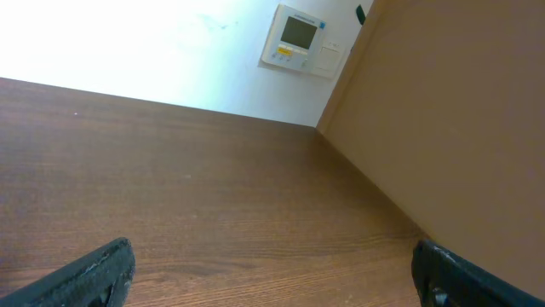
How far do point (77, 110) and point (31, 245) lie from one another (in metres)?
0.281

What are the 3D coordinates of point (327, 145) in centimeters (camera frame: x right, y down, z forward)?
(15.2, -1.9, 73.5)

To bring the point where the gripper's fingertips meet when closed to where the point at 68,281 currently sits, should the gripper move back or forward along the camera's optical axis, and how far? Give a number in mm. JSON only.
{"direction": "back", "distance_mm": 28}

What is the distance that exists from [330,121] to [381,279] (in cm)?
48.5

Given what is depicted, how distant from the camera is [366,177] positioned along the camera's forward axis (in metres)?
0.642

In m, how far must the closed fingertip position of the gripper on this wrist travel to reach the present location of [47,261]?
0.249

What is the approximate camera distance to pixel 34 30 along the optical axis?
0.446 metres

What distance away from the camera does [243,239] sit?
342 millimetres

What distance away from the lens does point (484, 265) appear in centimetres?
44.1

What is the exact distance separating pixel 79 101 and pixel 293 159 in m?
0.413

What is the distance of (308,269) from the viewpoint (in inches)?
13.30

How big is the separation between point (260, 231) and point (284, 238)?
3.5 cm

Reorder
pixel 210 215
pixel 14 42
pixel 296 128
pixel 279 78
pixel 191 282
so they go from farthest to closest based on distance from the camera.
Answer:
pixel 296 128
pixel 279 78
pixel 14 42
pixel 210 215
pixel 191 282

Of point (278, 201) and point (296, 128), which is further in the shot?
point (296, 128)

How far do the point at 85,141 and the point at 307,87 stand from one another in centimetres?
52.2

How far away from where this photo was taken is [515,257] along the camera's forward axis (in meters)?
0.409

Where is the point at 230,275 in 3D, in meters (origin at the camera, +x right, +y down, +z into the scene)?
(-0.042, 0.130, 0.292)

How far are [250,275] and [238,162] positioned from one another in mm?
230

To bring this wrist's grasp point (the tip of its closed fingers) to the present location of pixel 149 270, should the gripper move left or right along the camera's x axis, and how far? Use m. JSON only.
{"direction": "left", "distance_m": 0.116}

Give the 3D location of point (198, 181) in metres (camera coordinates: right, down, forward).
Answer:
(-0.105, 0.043, 0.410)

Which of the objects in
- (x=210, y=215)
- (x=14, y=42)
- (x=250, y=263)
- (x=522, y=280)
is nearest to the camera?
(x=250, y=263)

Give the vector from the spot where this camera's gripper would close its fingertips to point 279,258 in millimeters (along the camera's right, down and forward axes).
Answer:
(12, 94, 241)

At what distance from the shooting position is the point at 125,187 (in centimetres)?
34.7

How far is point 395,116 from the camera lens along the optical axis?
604mm

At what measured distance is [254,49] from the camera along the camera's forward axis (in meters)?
0.615

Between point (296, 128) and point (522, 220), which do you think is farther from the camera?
point (296, 128)

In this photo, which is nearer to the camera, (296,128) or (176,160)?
(176,160)
